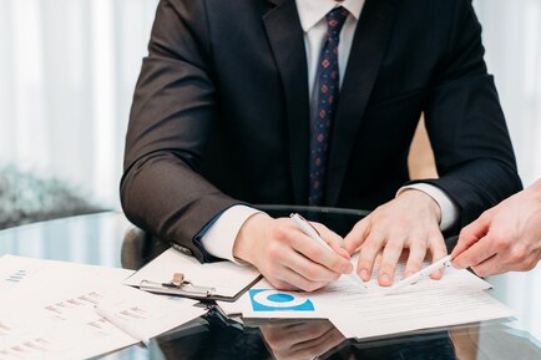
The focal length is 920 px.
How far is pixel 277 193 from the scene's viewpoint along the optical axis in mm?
2121

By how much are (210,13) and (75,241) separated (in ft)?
1.95

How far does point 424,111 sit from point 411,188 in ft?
1.35

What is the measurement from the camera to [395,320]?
50.7 inches

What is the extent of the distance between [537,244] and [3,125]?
324 centimetres

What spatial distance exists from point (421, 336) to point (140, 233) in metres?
0.74

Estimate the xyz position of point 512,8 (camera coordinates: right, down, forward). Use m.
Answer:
(1.13, -0.80, 4.25)

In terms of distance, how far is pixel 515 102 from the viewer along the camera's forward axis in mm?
4311

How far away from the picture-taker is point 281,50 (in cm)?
199

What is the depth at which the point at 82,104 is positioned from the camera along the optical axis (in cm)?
423

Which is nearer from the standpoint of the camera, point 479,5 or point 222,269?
point 222,269

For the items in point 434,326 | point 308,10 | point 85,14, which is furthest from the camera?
point 85,14

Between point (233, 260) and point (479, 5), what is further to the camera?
point (479, 5)

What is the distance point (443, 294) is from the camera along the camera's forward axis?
1.41 metres

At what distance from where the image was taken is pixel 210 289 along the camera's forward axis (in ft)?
4.57

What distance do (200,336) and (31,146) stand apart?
318 centimetres

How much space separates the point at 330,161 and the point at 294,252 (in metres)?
0.70

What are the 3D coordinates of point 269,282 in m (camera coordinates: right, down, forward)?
(0.00, 0.16, 1.44)

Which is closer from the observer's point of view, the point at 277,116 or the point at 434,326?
the point at 434,326

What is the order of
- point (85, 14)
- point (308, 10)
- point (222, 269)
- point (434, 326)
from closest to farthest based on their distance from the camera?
point (434, 326) → point (222, 269) → point (308, 10) → point (85, 14)

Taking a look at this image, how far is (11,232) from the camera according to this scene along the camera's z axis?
181 centimetres

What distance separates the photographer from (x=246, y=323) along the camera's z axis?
1.29 metres

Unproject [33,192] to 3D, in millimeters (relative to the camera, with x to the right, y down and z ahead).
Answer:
(-1100, 58, 4276)
